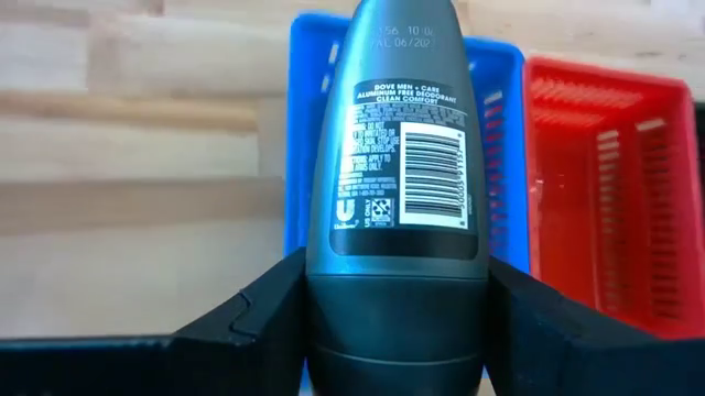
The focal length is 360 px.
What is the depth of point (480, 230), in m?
0.08
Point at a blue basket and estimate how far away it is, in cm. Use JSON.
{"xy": [320, 31], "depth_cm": 16.4}
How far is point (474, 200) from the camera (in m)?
0.08
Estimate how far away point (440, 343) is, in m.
0.07
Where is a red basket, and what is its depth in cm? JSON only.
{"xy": [615, 209], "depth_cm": 24.2}
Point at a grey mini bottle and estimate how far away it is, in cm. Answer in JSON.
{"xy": [398, 251], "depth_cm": 7.6}
